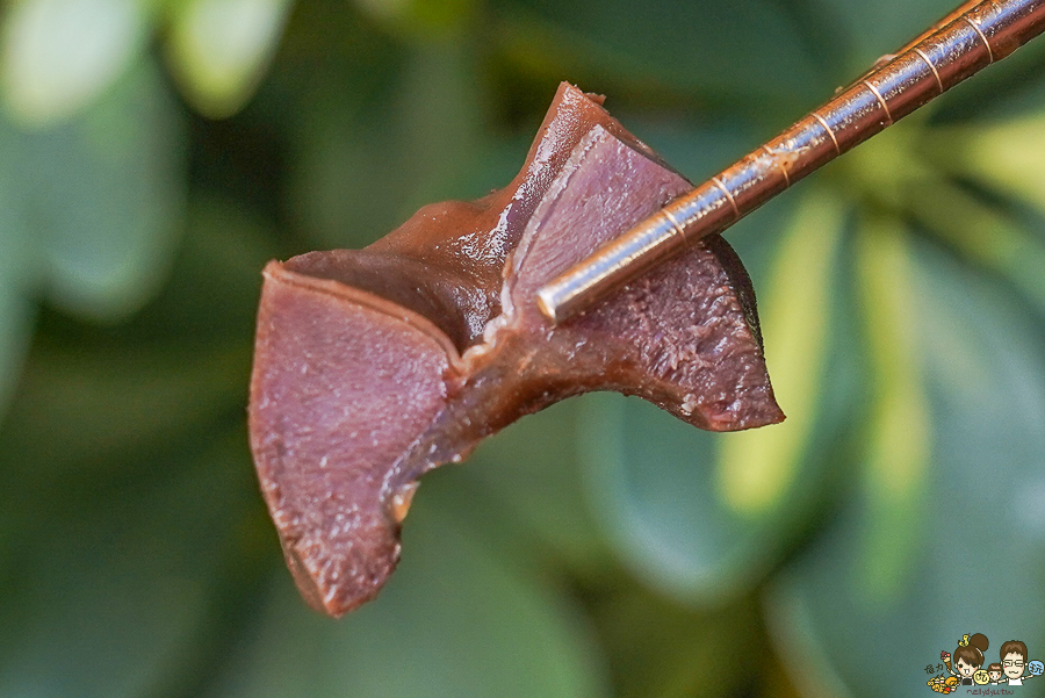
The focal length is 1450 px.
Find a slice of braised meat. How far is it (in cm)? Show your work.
Position in the image: (477, 345)
Endpoints: (259, 466), (719, 238)
Size in the image = sqrt((719 - 259)^2 + (466 - 238)^2) = 513 px
Real size ≈ 3.9 cm
Depth = focal length * real size / size in the image = 1450 * 3.9 / 513 = 11.0 cm
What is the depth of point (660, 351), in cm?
11.0
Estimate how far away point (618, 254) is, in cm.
10.6
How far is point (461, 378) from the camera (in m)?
0.109
